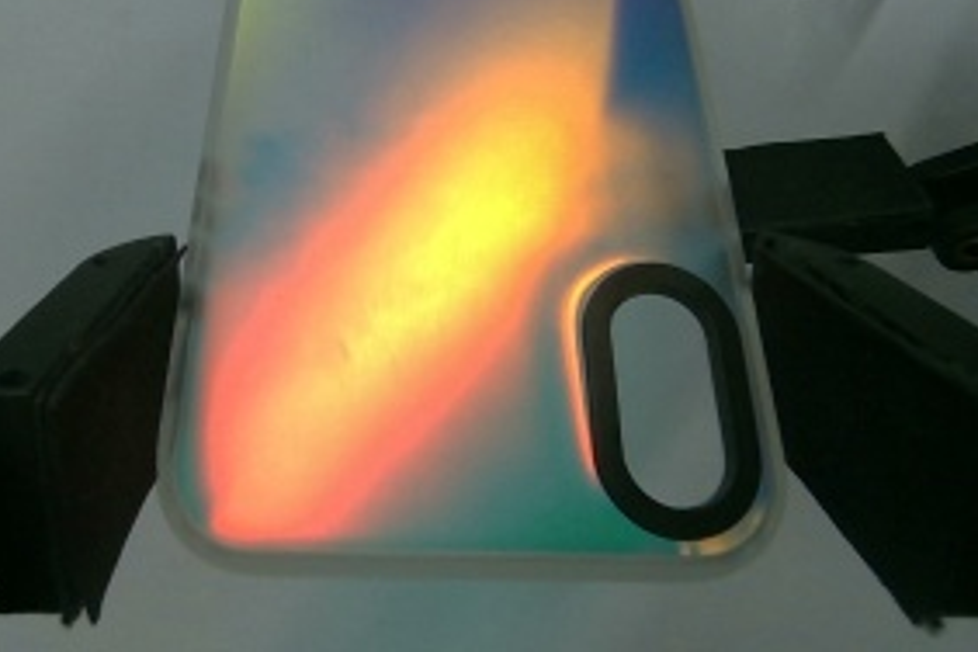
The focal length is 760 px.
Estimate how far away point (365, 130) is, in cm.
9.7
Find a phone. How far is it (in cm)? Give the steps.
Location: (459, 189)
Opposite edges: (199, 195), (726, 195)
Apparent size = 726 − 199 = 527 px
Real size ≈ 6.4 cm
Depth = focal length × real size ÷ apparent size = 760 × 6.4 ÷ 527 = 9.2 cm
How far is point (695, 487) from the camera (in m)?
0.201
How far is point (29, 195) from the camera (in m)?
0.249
